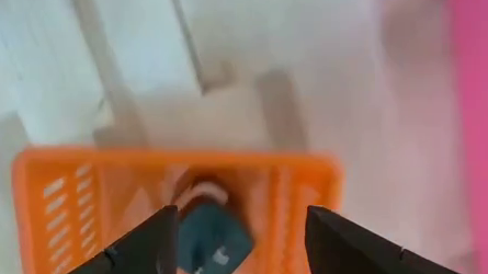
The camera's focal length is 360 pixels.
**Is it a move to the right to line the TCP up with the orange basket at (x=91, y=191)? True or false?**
False

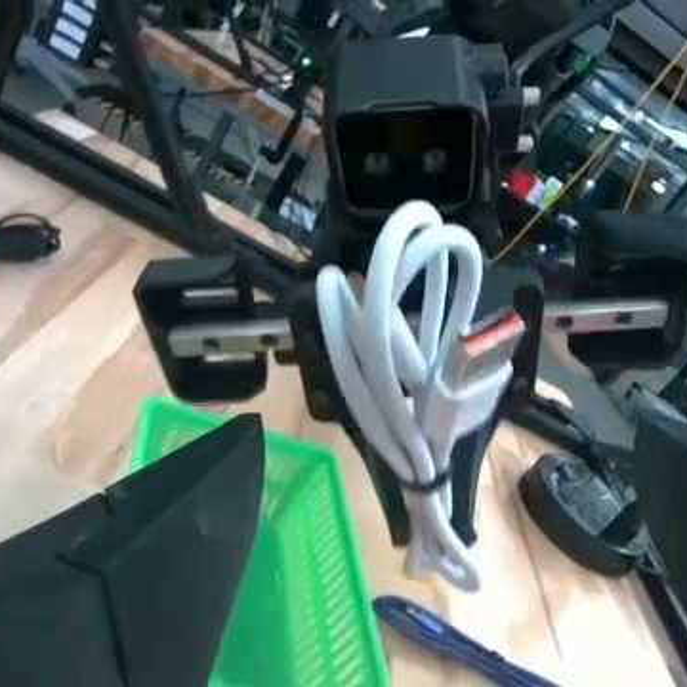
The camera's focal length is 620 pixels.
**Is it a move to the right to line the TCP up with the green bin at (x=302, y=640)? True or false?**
False

